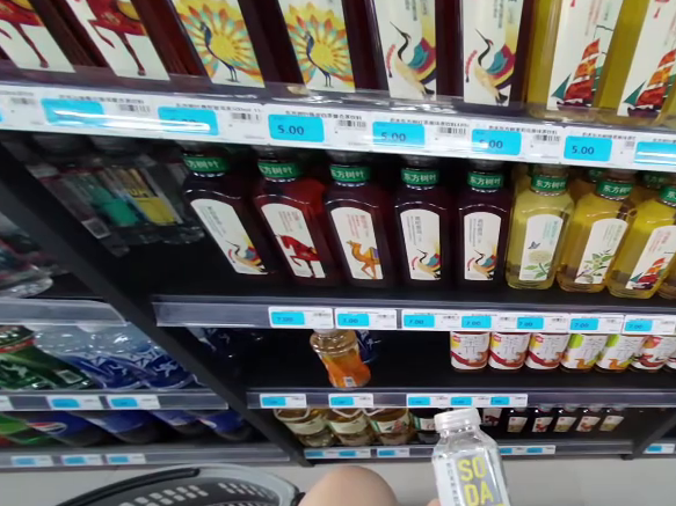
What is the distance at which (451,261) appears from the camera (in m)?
0.490

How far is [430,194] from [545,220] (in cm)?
14.2

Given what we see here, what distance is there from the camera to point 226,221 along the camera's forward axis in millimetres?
542

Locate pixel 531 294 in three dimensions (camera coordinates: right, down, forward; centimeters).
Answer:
(27.4, 7.5, 50.8)

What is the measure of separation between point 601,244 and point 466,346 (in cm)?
34.0

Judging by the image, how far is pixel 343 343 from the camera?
0.644 metres

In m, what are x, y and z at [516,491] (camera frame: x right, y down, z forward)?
(0.398, 0.806, 0.753)

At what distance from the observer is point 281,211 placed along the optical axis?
19.88 inches

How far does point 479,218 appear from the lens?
433 millimetres

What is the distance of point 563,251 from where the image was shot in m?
0.443

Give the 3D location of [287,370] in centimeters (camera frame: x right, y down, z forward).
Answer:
(-16.9, 51.5, 134.9)

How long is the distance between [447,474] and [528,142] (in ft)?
1.204

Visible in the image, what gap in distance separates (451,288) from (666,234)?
0.307 metres

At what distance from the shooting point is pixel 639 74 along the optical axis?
25.7 centimetres

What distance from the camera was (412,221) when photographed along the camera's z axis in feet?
1.511

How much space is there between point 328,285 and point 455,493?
1.296ft

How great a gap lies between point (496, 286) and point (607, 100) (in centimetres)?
32.9

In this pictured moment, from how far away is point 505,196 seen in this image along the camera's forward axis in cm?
43.5
